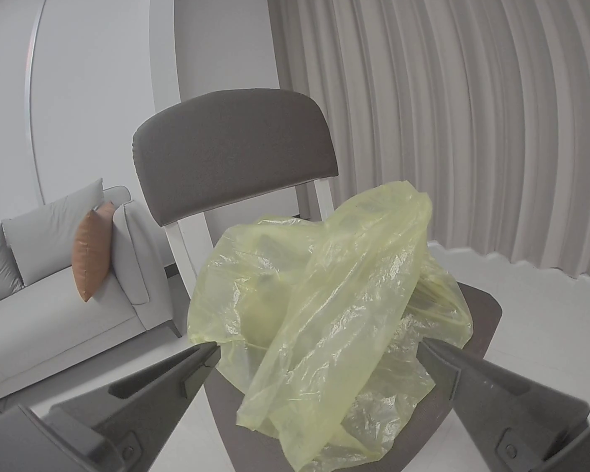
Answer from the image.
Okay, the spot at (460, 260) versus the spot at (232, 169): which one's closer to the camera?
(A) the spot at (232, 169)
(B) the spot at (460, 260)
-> A
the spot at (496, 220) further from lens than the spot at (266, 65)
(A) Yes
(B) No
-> B
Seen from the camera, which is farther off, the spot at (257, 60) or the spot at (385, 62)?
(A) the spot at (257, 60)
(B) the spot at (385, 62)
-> A
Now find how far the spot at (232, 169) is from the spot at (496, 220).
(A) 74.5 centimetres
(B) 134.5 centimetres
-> B
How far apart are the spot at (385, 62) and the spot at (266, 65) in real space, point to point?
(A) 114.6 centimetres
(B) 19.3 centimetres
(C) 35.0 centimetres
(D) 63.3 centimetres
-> A
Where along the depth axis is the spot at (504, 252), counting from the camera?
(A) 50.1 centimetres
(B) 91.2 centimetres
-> B
